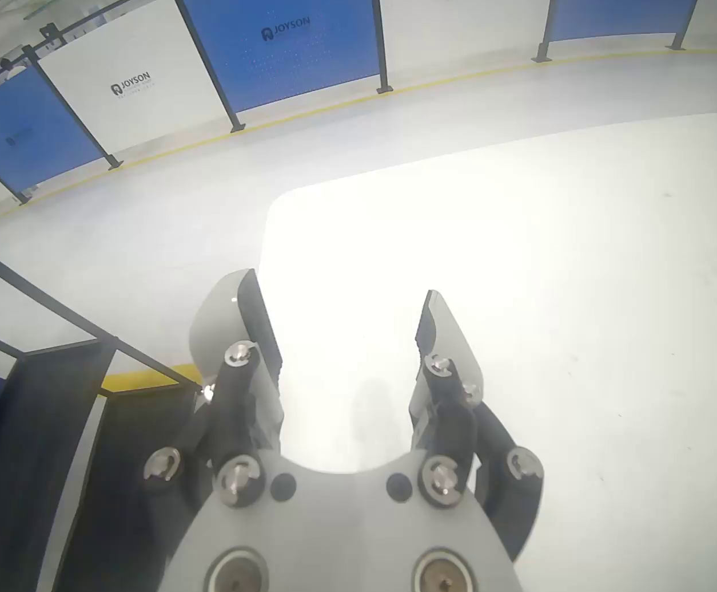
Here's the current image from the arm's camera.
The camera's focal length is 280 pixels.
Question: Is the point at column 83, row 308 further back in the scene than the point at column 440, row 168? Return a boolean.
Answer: true

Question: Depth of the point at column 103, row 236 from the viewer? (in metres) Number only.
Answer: 1.99

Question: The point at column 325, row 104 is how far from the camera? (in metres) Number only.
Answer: 2.55

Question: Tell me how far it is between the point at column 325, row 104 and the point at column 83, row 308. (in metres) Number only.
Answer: 2.56

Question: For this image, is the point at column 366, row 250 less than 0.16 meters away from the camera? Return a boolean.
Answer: false

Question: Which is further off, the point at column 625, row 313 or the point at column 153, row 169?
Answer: point at column 153, row 169

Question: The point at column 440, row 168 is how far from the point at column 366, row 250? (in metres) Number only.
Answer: 0.20

